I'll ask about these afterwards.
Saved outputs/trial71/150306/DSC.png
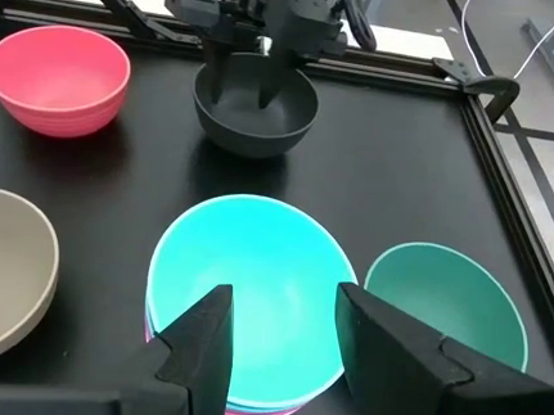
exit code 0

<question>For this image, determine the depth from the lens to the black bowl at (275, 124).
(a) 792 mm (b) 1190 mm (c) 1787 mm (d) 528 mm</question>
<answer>(d)</answer>
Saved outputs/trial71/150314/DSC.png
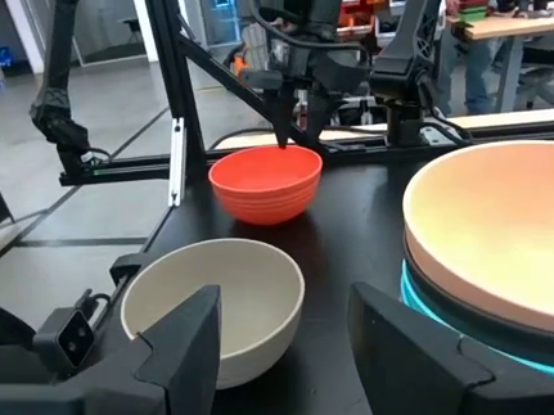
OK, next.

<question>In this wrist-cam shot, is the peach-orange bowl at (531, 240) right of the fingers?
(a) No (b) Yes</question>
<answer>(b)</answer>
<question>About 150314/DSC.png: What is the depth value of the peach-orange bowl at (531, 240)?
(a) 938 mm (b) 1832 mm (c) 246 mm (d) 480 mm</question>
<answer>(c)</answer>
